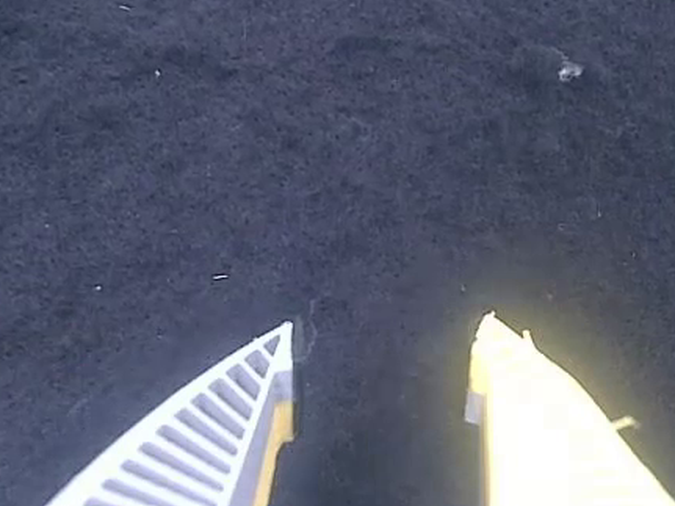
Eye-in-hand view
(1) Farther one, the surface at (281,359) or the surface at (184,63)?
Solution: the surface at (184,63)
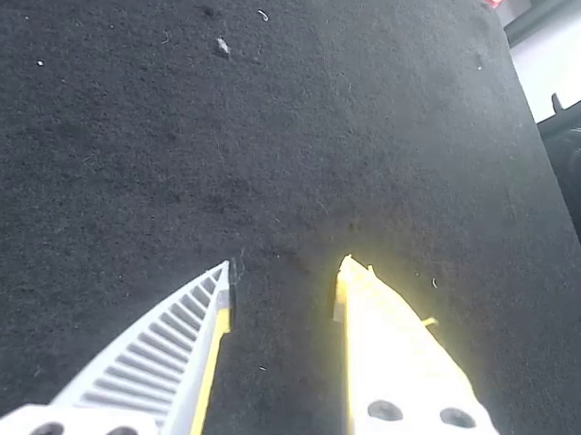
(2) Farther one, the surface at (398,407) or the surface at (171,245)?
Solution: the surface at (171,245)
